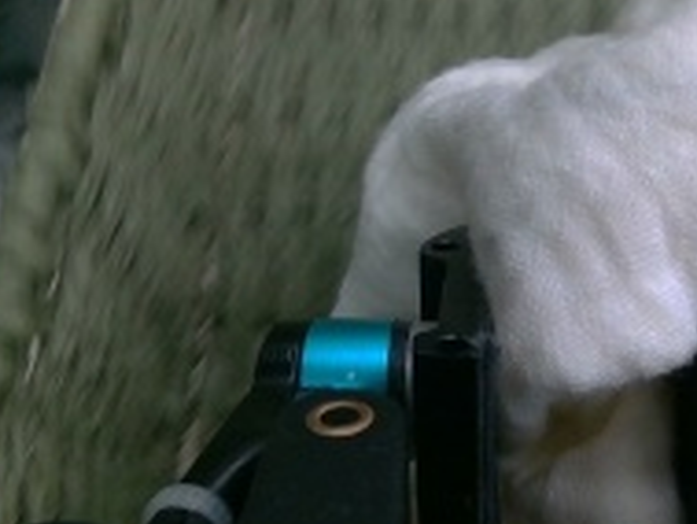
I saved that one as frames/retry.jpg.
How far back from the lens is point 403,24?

approx. 7.3 in

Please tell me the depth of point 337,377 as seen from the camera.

approx. 3.3 in

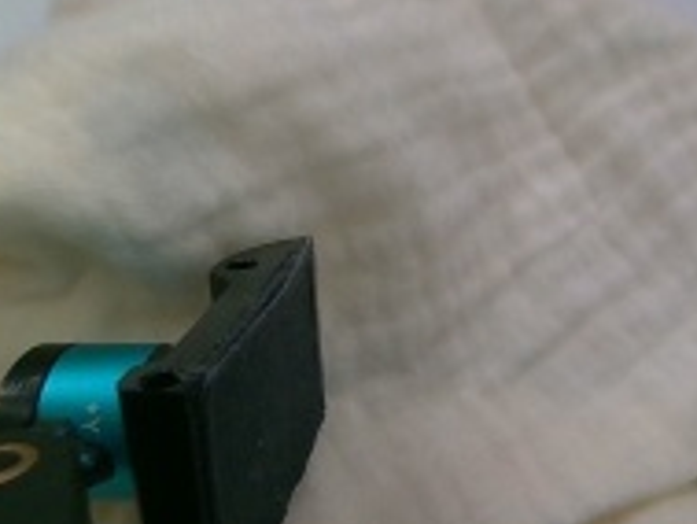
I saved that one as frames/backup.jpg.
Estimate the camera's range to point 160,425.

approx. 2.8 in

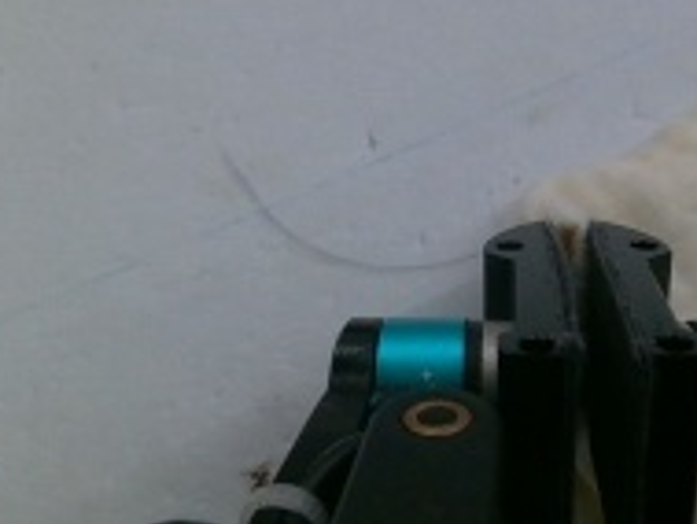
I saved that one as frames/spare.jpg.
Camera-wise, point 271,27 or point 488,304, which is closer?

point 488,304

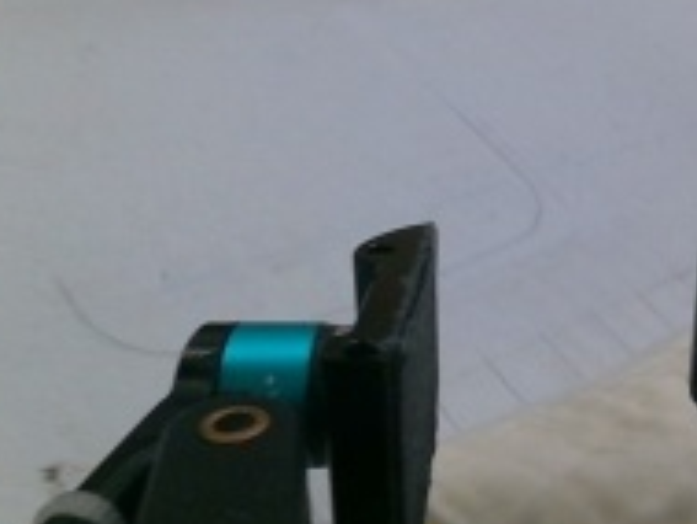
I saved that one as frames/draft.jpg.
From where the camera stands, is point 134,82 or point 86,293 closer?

point 86,293

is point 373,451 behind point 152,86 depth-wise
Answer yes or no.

no

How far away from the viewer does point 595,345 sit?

approx. 8.5 in

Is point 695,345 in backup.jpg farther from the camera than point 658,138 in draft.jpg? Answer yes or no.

no

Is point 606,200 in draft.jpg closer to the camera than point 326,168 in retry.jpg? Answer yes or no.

no

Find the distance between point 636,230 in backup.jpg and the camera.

approx. 4.5 in

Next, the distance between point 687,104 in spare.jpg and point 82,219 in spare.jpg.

approx. 4.2 in

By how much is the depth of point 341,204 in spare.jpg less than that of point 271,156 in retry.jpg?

1.8 in

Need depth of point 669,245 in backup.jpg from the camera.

approx. 4.5 in

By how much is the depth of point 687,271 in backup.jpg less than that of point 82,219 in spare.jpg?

0.9 in

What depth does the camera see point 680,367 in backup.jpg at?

approx. 3.9 in

